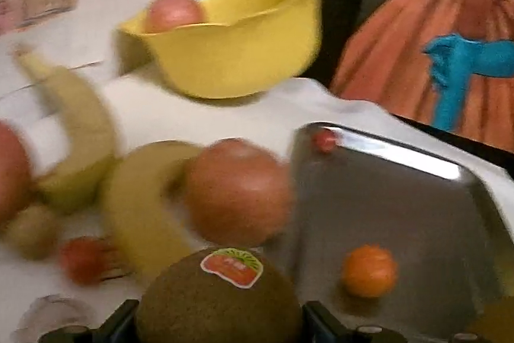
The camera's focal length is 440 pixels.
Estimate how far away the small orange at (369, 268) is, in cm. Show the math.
True span ≈ 3.1 cm
Edge pixels: (369, 245), (369, 298)
Span in the image = 298 - 245 = 53 px
Depth = focal length · true span / span in the image = 440 · 3.1 / 53 = 25.7 cm
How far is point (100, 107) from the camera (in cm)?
31.0
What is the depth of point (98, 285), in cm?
21.9
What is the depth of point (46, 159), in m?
0.301
